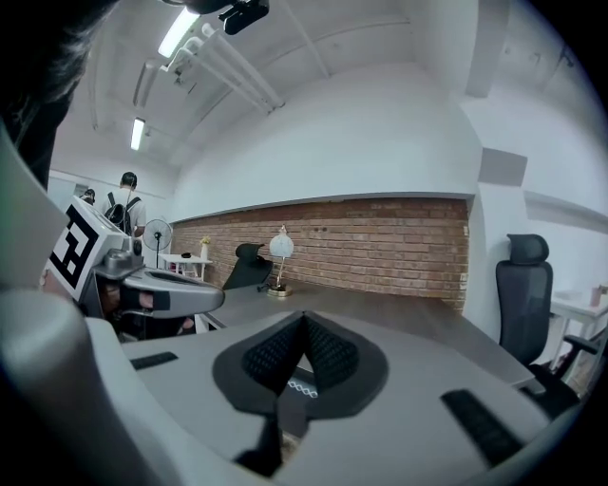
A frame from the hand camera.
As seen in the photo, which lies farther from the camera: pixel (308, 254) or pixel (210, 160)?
Pixel (210, 160)
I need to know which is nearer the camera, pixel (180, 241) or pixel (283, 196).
Pixel (283, 196)
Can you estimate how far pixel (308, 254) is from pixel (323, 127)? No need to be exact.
113 centimeters
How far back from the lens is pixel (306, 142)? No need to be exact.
113 centimeters
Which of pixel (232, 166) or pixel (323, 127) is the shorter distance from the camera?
Pixel (323, 127)
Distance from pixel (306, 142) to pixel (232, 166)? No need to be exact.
112 centimeters
